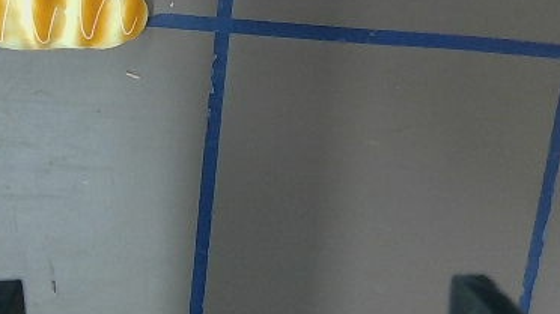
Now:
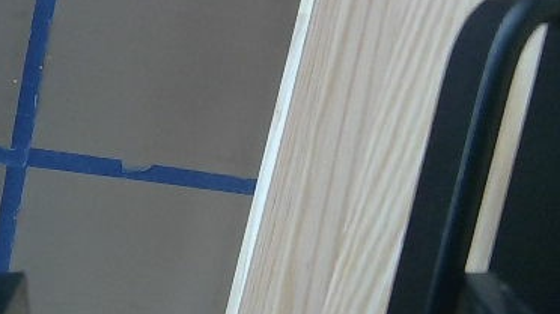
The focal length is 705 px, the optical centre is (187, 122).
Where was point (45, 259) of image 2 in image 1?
out of view
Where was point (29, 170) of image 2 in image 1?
out of view
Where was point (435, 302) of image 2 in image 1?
moved
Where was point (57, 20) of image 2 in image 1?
out of view
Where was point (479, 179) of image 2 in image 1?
out of view
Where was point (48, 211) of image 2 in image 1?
out of view
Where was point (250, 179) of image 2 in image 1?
out of view
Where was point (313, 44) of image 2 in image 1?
out of view
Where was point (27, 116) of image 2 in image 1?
out of view
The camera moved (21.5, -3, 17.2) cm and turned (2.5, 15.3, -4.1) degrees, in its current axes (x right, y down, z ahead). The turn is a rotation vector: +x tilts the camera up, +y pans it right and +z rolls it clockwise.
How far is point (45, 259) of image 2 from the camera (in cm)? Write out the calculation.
In image 1: out of view, so can't triangulate
Depth by eye ≈ 37.2 cm
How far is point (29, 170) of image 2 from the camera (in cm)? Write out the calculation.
In image 1: out of view, so can't triangulate
Depth by eye ≈ 36.1 cm
